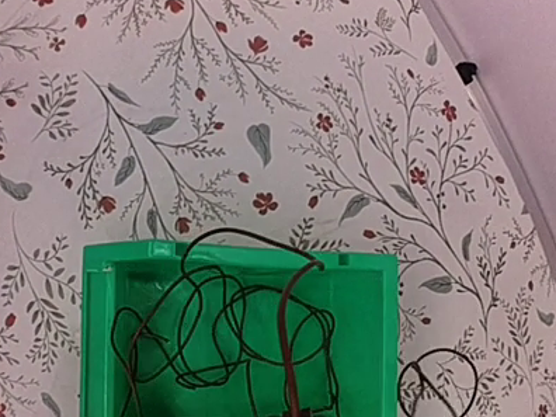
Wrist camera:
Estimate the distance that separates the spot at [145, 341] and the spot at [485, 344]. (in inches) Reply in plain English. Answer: 10.8 in or so.
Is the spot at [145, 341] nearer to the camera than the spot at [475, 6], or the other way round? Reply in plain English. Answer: It's the spot at [145, 341].
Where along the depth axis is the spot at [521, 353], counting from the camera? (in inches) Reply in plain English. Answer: About 15.1 in.
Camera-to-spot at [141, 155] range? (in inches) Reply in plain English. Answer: The depth is 12.6 in.
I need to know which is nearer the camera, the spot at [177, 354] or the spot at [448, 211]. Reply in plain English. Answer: The spot at [177, 354] is the nearer one.
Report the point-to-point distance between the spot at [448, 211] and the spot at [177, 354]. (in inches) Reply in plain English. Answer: I get 9.6 in.
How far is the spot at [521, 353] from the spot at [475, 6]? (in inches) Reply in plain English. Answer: 13.0 in or so.
